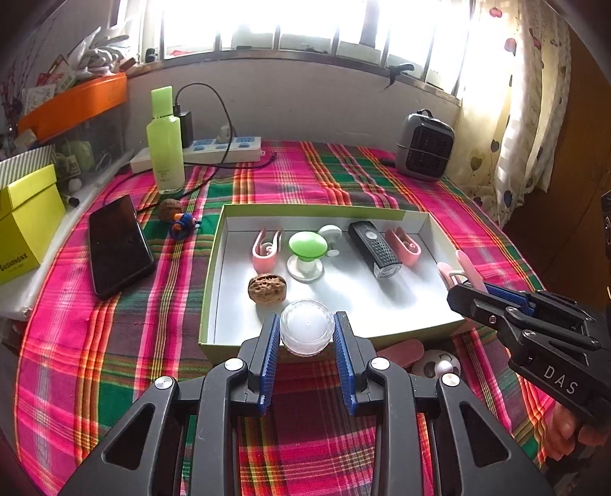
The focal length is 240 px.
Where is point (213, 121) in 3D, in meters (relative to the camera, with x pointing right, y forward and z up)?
(-0.220, 0.464, 0.333)

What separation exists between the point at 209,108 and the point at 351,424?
0.620 metres

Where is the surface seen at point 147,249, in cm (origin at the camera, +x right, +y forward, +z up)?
(-16.2, 20.2, 1.0)

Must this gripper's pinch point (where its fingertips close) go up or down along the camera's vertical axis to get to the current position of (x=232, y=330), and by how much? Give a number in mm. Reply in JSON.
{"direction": "down", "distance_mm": 20}

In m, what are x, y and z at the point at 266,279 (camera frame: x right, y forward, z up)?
(-0.029, 0.178, -0.015)

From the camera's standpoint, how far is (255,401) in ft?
0.215

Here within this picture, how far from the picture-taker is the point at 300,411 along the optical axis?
13.4 centimetres

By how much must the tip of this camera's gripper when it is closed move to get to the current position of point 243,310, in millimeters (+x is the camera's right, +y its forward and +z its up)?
(-49, 51, -6)

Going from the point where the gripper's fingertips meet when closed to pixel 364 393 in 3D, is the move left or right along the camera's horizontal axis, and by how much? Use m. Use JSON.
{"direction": "right", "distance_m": 0.020}

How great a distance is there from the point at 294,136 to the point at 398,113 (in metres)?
0.301

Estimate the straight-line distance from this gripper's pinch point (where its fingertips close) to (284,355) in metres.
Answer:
0.034

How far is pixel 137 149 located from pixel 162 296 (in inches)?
20.34

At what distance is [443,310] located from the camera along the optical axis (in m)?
0.202

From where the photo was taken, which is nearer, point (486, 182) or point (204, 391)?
point (204, 391)

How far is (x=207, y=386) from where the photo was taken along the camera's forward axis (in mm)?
64

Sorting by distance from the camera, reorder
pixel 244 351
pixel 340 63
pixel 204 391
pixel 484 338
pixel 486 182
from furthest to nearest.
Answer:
pixel 486 182, pixel 340 63, pixel 484 338, pixel 244 351, pixel 204 391

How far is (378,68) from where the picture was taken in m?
0.432

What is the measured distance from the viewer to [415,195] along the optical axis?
36.6cm

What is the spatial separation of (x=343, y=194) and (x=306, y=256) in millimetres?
163

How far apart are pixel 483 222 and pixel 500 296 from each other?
0.335 m

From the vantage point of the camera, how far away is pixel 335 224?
0.835 ft

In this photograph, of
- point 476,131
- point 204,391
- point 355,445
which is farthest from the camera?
point 476,131

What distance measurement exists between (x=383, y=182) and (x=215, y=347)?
37.2 centimetres

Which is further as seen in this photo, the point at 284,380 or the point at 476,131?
the point at 476,131

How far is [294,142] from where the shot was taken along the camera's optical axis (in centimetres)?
47.5

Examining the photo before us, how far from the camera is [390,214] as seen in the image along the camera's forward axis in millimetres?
254
